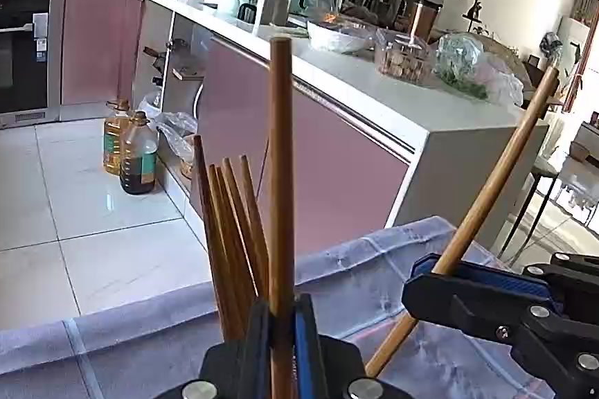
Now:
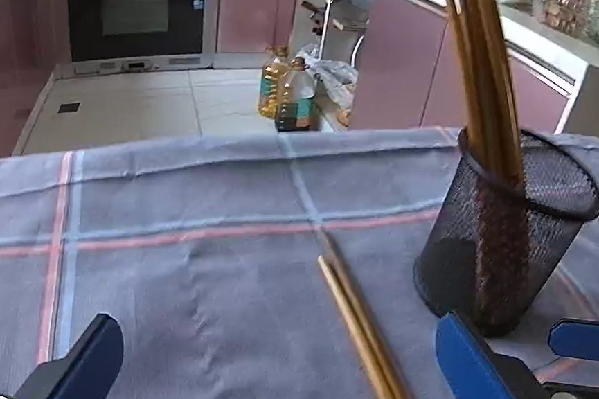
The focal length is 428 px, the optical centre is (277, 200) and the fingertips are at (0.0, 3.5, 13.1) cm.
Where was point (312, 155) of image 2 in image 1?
[103, 347]
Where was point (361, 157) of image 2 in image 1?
[155, 339]
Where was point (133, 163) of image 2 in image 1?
out of view
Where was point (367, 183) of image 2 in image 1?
[160, 370]
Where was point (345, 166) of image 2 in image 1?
[138, 353]
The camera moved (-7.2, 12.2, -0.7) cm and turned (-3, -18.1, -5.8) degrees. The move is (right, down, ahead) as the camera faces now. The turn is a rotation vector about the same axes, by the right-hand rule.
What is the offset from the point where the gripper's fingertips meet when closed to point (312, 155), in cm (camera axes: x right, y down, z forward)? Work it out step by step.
Same point in image 1: (103, 347)
Lens distortion: too large to triangulate
Estimated depth ≈ 33.7 cm
Right of the camera = (x - centre x) × depth / focal length = (312 - 277) × 33.7 / 428 = 2.8 cm
Down from the camera = (y - centre y) × depth / focal length = (155 - 200) × 33.7 / 428 = -3.5 cm
From the fingertips = (right, down, depth) - fingertips = (2.8, -3.5, 33.7) - (0.0, 3.5, 13.1) = (2.8, -7.0, 20.6) cm
Between the fingers? no
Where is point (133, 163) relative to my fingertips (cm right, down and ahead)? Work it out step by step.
Same point in image 1: out of view, so can't triangulate
Estimated depth ≈ 30.2 cm
Right of the camera ≈ -10.7 cm
Down from the camera ≈ -2.7 cm
From the fingertips = (right, down, depth) - fingertips = (-10.7, -2.7, 30.2) - (0.0, 3.5, 13.1) = (-10.7, -6.2, 17.1) cm
Between the fingers? no
